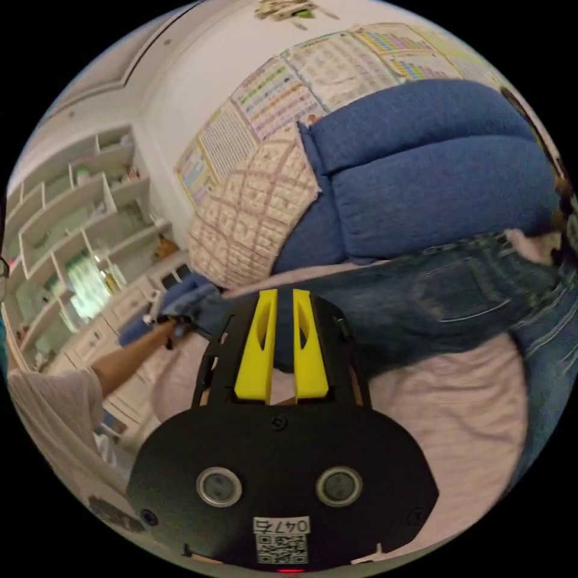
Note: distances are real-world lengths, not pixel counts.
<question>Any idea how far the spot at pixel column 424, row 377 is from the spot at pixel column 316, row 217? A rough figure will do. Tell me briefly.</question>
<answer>Around 28 inches, point to point.</answer>
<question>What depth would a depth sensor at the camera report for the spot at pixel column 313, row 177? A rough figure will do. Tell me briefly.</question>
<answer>Looks like 26 inches.</answer>
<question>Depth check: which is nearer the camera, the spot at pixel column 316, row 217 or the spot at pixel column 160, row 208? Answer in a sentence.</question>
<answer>The spot at pixel column 316, row 217 is nearer the lens.</answer>
